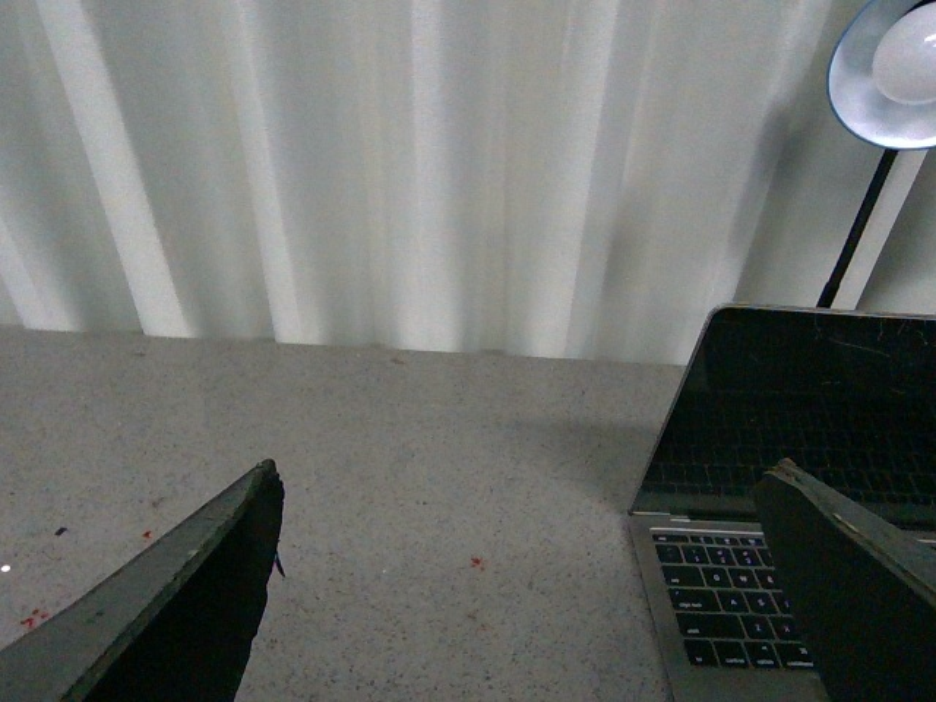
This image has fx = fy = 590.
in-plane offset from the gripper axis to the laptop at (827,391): 8 in to the right, 5 in down.
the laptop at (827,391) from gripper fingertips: 13 in.
